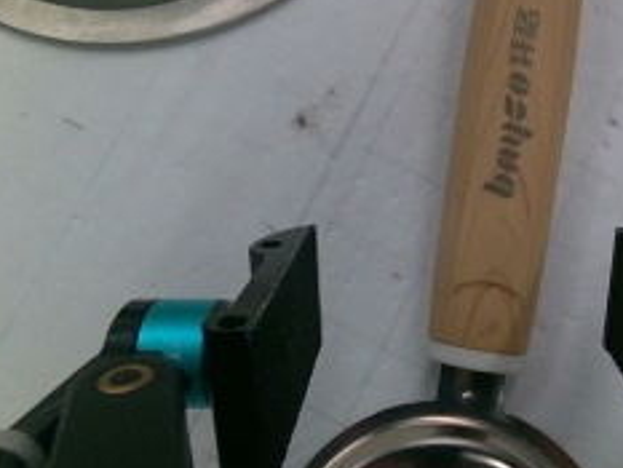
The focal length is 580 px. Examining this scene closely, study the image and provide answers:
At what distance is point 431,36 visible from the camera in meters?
0.143

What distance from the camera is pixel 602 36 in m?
0.135

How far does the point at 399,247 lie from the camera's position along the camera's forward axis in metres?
0.136

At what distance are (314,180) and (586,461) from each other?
91mm

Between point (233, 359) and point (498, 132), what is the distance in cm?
7.4

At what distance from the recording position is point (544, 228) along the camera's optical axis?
115 mm

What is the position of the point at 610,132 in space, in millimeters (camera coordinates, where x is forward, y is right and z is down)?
(131, 72, -25)

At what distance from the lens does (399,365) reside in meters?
0.132

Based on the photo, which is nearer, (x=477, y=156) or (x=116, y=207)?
(x=477, y=156)

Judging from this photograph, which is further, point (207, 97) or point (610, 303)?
point (207, 97)

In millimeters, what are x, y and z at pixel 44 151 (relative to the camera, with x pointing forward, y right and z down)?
(158, -65, -21)

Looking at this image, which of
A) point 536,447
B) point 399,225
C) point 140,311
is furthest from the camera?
point 399,225

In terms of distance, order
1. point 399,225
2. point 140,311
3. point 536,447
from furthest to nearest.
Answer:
point 399,225
point 536,447
point 140,311

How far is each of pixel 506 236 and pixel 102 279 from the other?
0.315ft

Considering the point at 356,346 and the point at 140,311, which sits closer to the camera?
the point at 140,311

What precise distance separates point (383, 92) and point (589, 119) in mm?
51

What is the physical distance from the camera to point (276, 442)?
3.19 inches

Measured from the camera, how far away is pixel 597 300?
0.125 metres

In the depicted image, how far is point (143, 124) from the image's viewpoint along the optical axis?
6.05 inches

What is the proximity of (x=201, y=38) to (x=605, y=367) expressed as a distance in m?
0.127

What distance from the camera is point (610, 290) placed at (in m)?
0.097

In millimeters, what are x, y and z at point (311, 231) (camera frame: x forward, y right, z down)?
(107, 0, 0)

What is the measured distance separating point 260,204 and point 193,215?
0.65 inches
